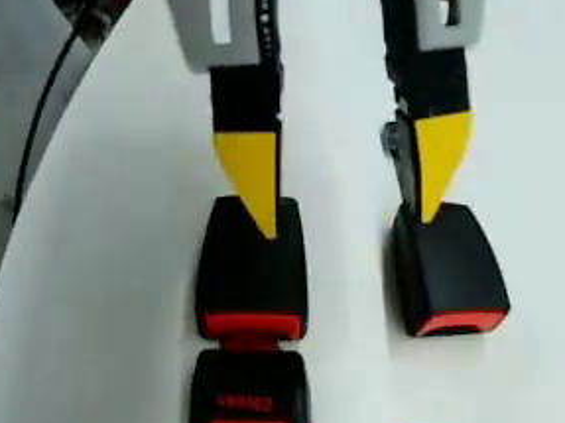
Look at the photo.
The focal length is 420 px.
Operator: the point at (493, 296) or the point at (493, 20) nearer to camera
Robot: the point at (493, 296)
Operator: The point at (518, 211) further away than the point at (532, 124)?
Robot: no
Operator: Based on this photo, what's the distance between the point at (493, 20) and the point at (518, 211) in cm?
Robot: 32.0 cm
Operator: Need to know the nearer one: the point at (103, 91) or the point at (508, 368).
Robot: the point at (508, 368)
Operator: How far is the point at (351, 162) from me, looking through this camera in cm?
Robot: 26.5 cm
